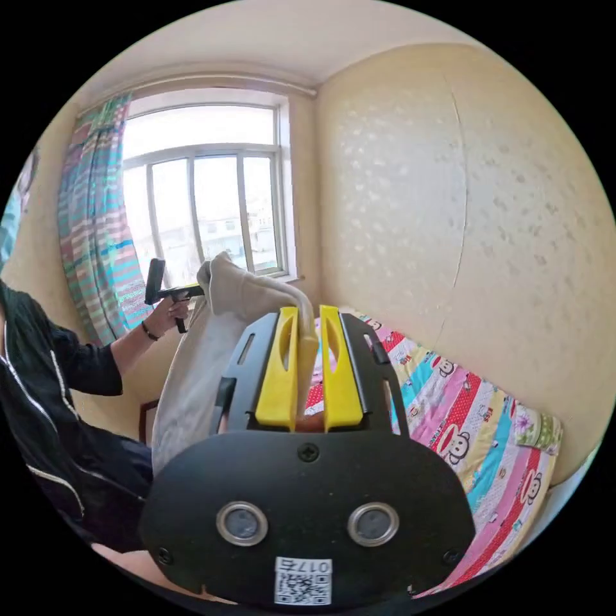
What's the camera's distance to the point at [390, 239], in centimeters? 122.1 cm
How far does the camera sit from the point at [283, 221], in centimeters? 180.4 cm
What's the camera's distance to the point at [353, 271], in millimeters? 1653 mm
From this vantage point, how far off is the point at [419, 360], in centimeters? 111.3 cm
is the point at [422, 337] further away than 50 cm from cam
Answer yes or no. yes
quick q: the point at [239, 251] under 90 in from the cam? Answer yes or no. yes
